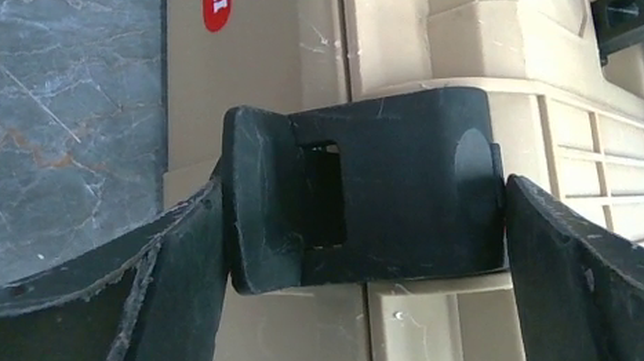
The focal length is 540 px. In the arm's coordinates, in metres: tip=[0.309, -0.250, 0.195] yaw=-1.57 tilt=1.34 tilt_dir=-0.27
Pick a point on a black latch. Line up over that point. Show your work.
Black latch: pixel (385, 185)
Spot straight below the gripper: (371, 195)
Gap right in the picture ≈ -0.004 m
Gap up in the picture ≈ 0.001 m
Picture right, in the arm's axes = (cos(yaw), sin(yaw)) = (cos(-1.57), sin(-1.57)) = (0.001, -1.000)
Picture up, in the arm's axes = (-sin(yaw), cos(yaw)) = (1.000, 0.001)
Move = gap right * picture right + gap up * picture up = -0.004 * (0.001, -1.000) + 0.001 * (1.000, 0.001) = (0.001, 0.004) m
Goal = tip + move = (0.309, -0.250) + (0.001, 0.004) = (0.310, -0.246) m
Distance to move = sqrt(0.001^2 + 0.004^2) = 0.004 m
Lined up before the move (within 0.02 m)? 0.004 < 0.02, so yes
